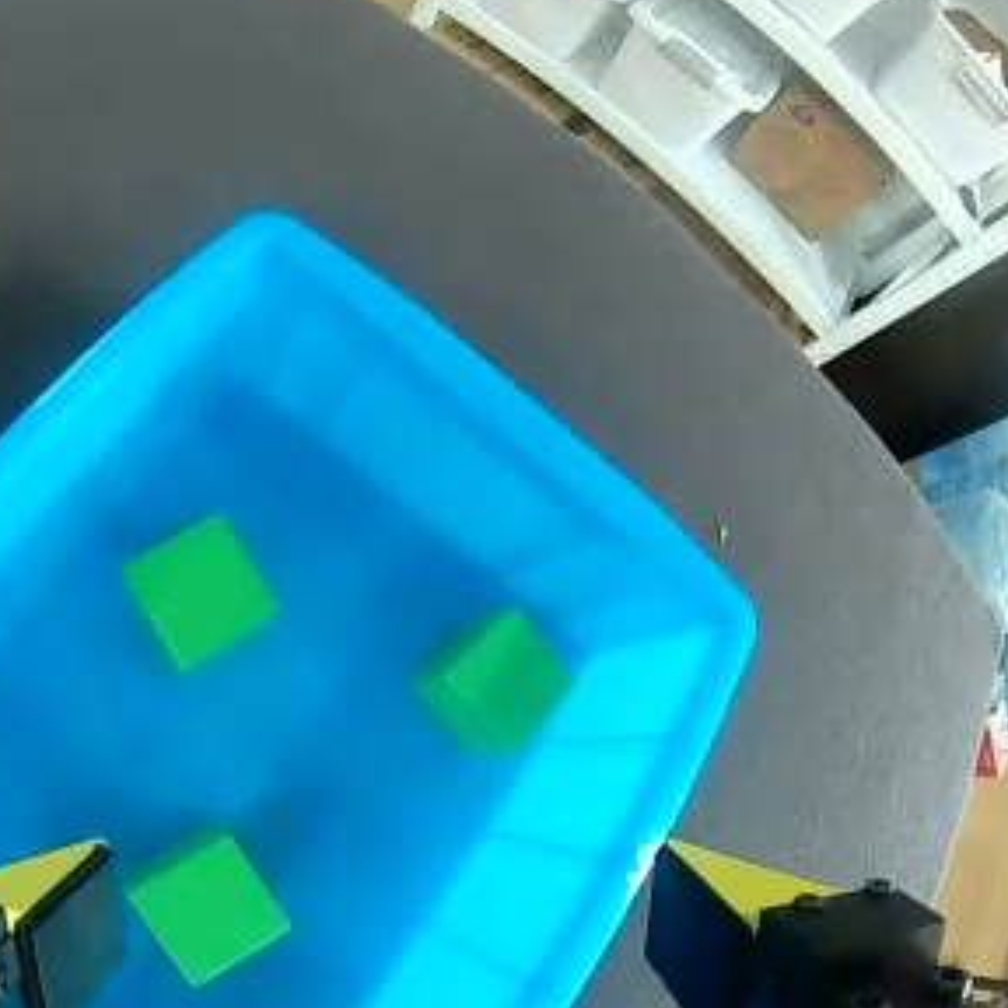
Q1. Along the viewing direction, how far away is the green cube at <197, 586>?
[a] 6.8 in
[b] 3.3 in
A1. a

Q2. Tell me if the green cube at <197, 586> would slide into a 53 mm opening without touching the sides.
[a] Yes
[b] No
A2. a

